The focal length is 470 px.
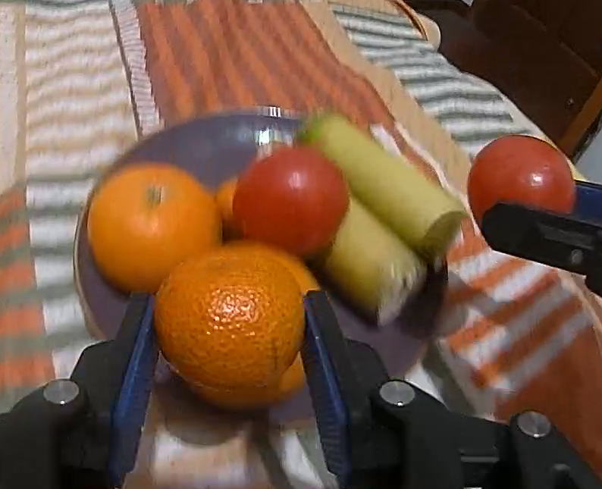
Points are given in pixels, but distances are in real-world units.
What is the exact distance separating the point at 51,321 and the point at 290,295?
116 millimetres

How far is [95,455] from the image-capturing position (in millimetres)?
69

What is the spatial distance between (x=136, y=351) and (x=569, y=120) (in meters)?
2.09

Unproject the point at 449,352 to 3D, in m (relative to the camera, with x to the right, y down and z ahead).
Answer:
(0.078, 0.058, 0.232)

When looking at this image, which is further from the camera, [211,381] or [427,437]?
[211,381]

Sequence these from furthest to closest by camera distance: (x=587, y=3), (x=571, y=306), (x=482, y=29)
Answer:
1. (x=482, y=29)
2. (x=587, y=3)
3. (x=571, y=306)

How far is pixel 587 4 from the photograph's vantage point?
4.804ft

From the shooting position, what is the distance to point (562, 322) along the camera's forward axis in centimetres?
25.8

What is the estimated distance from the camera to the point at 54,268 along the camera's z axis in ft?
0.69

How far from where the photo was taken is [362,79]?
0.36 meters

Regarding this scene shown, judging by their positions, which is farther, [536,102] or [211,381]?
[536,102]

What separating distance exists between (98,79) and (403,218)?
0.22 m

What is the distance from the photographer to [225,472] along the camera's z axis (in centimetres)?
17.9

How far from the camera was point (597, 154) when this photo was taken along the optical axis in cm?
116.6

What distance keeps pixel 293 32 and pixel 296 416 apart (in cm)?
32.8

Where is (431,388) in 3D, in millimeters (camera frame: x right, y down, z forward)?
(66, 72, 218)

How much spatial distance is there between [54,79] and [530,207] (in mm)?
301

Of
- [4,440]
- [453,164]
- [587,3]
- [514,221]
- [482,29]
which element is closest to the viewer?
[4,440]

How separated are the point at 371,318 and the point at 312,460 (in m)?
0.08

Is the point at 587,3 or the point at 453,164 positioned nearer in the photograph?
the point at 453,164

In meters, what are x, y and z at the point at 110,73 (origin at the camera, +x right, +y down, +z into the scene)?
(-0.133, -0.120, 0.293)

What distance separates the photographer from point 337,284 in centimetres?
23.6

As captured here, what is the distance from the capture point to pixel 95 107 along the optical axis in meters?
0.27
